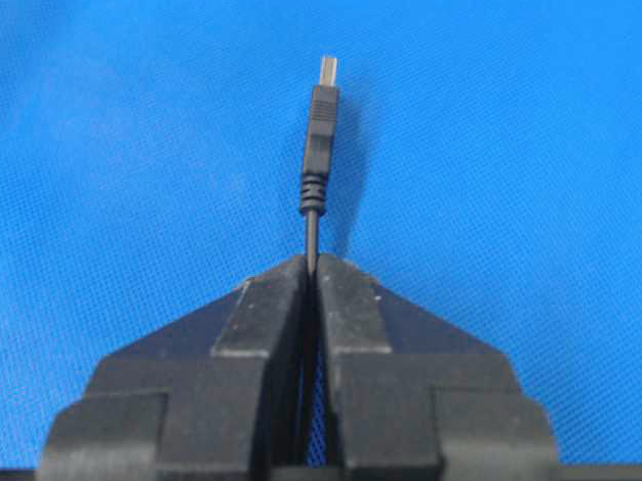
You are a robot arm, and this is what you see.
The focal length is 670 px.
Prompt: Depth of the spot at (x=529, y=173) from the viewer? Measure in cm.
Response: 18.6 centimeters

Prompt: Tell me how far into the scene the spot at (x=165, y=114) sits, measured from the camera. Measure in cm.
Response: 19.4 centimeters

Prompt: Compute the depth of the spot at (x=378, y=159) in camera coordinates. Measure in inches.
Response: 7.4 inches

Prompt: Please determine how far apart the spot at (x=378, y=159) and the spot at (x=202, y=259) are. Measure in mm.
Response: 57 millimeters

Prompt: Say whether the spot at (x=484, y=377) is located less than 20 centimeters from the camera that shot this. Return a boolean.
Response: true

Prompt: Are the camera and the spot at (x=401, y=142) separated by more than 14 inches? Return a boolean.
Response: false

